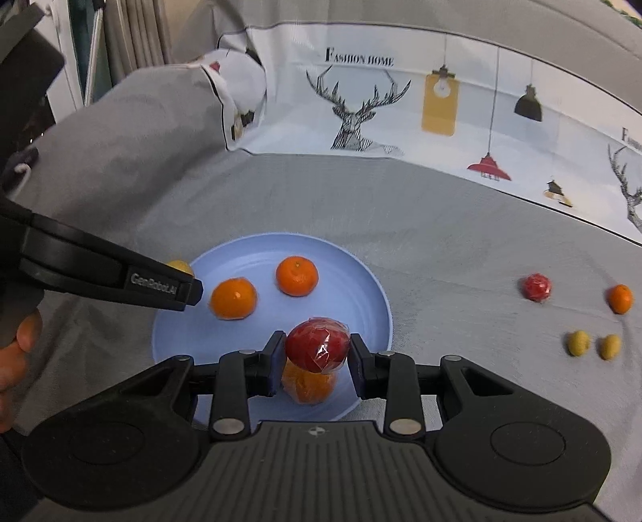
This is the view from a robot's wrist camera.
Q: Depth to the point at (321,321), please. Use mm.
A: 142 millimetres
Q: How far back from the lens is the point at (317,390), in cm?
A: 19.5 centimetres
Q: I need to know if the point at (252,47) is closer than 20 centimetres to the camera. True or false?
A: False
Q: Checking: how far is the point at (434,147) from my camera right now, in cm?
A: 47.4 centimetres
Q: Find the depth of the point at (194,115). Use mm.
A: 378 millimetres
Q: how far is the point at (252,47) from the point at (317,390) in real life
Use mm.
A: 621 millimetres
